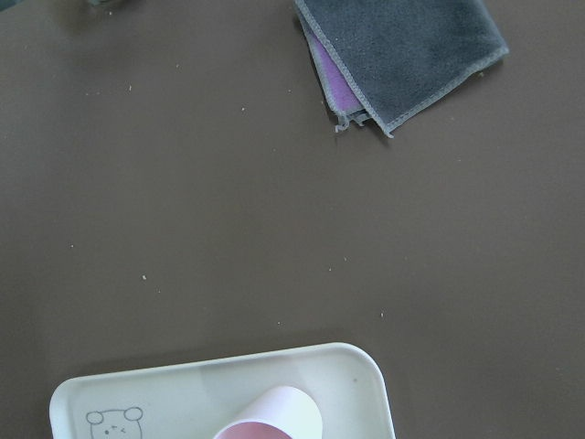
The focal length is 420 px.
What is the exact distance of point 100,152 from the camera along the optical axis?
389 millimetres

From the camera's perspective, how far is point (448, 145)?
0.320 meters

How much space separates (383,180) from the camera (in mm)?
331

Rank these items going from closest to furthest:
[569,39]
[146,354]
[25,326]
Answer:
[569,39], [146,354], [25,326]

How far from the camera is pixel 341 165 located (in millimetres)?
338

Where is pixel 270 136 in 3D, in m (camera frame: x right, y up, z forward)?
(-0.020, 0.068, 0.352)

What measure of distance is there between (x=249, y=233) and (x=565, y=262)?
9.39 inches

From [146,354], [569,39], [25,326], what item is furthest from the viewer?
[25,326]

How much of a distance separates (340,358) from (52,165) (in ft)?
1.044

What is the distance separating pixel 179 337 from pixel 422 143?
0.857ft

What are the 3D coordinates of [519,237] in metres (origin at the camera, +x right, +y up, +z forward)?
(0.165, -0.014, 0.309)

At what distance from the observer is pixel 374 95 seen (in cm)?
32.3

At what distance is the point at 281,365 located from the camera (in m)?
0.349

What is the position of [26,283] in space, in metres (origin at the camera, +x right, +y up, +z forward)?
(-0.259, -0.064, 0.408)

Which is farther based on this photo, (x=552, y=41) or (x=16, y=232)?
(x=16, y=232)

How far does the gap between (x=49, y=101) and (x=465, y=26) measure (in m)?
0.370

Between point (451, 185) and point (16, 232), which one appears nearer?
point (451, 185)

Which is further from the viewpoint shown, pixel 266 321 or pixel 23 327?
pixel 23 327

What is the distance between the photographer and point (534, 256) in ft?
1.006

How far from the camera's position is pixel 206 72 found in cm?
36.4

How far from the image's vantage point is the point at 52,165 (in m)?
0.401

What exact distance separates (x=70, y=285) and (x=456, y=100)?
37.4cm

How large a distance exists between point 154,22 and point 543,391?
1.425 ft
